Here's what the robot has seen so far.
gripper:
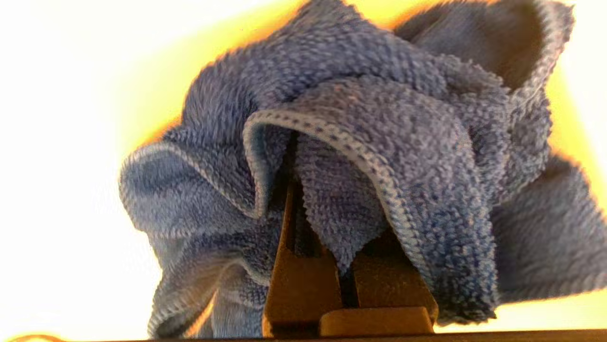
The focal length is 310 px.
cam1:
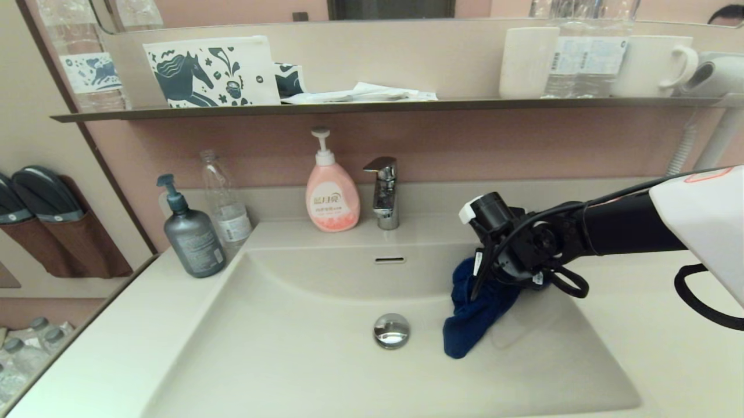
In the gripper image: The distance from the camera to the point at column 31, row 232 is 18.0 cm.
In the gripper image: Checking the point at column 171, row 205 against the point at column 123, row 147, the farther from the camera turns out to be the point at column 123, row 147.
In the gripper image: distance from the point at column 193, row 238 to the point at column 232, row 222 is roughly 2.5 cm
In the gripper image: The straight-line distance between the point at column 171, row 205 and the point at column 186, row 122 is 4.2 cm.
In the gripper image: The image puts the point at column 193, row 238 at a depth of 15.1 cm.
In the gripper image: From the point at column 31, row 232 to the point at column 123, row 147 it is 7.7 cm.
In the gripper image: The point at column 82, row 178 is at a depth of 17.7 cm.
